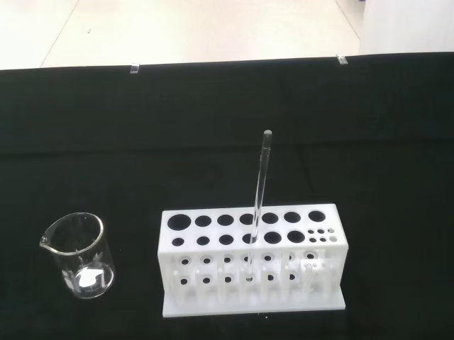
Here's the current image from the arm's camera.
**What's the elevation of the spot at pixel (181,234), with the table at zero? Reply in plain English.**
It's 9.0 centimetres up.

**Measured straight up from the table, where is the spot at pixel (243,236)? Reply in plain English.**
It's 8.5 centimetres up.

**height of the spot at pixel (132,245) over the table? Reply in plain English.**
It's 0.0 centimetres up.

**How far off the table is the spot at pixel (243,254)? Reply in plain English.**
It's 7.7 centimetres up.

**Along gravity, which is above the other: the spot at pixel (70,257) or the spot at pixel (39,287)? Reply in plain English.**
It's the spot at pixel (70,257).

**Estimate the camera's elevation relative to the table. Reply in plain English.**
It's 49.6 centimetres up.

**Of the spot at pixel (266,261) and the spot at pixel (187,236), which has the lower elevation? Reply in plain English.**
It's the spot at pixel (266,261).

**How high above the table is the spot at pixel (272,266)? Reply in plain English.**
It's 3.9 centimetres up.

